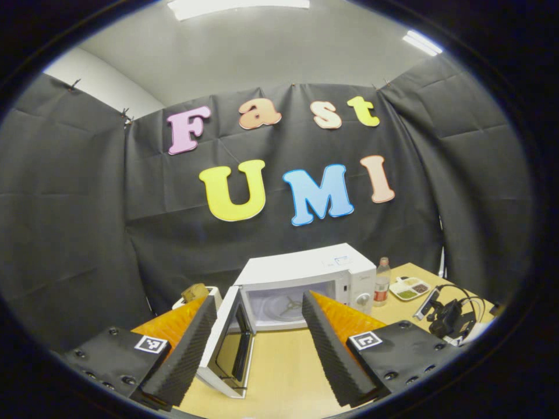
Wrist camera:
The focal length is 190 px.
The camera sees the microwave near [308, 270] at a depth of 56 centimetres.
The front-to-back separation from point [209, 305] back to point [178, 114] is 84 centimetres.
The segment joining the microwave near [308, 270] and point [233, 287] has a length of 24 centimetres.
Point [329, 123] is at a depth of 103 centimetres.
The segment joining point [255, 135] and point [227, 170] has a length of 29 centimetres.
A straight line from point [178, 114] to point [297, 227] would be 113 centimetres long.
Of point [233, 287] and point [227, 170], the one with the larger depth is point [227, 170].
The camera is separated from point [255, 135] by 99 centimetres.
